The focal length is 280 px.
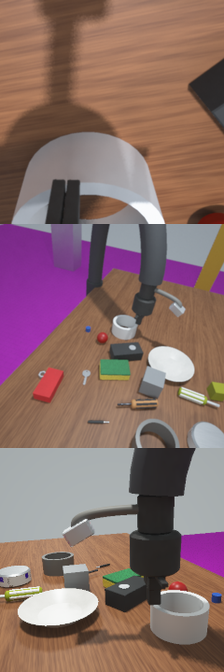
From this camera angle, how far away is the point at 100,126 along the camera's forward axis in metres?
0.186

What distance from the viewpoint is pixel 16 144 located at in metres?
0.188

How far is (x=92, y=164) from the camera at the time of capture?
0.519 feet

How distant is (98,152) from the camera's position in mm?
169

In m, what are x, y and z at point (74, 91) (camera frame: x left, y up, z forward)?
(0.023, 0.013, 0.172)

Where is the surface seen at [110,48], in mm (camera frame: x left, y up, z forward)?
(1, 36, 161)

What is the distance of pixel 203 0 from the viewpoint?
0.503 ft

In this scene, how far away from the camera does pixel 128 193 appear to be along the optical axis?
0.151 m

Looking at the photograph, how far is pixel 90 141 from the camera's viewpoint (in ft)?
0.586

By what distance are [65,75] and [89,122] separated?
36 mm

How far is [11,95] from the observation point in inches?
6.69

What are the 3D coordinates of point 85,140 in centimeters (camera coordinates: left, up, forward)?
(1.7, -1.8, 17.9)

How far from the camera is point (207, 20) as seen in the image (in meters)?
0.159

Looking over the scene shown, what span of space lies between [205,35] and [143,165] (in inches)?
3.48
